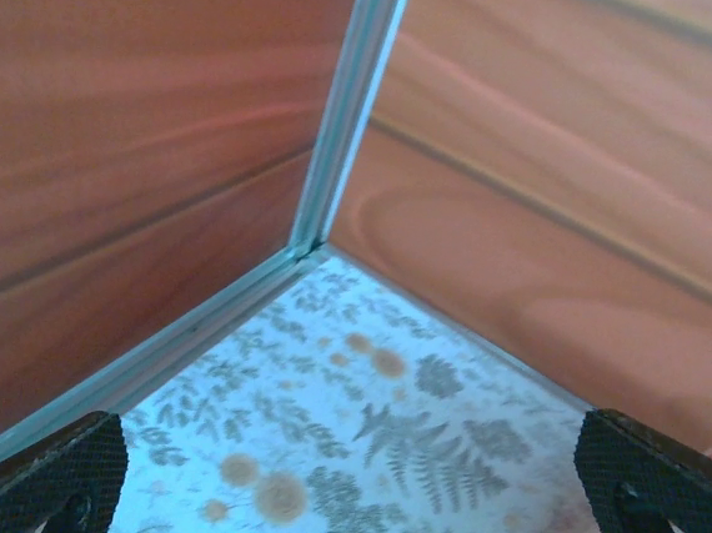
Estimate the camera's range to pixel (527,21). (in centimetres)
It's 47.5 centimetres away.

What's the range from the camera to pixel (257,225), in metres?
Maybe 0.597 metres.

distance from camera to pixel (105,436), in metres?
The camera is 0.088 metres from pixel (105,436).

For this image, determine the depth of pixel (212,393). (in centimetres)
That's 44.7 centimetres.

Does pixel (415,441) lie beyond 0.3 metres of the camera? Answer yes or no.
yes

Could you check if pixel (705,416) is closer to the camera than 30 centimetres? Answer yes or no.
no

